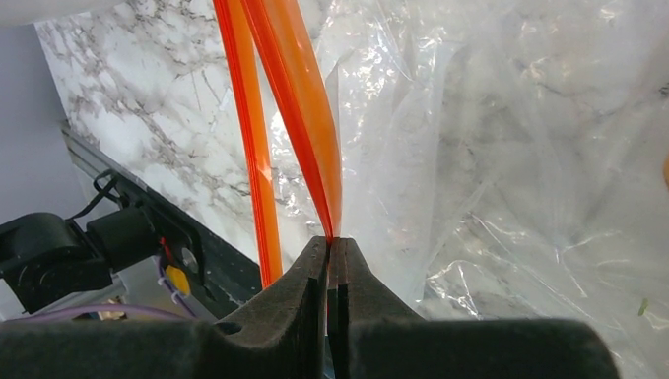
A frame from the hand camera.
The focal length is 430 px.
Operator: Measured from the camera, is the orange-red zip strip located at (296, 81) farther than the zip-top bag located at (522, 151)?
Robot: No
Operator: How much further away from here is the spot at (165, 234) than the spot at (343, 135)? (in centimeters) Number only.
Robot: 25.3
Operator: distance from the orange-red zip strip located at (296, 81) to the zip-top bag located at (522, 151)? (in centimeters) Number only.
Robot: 9.1
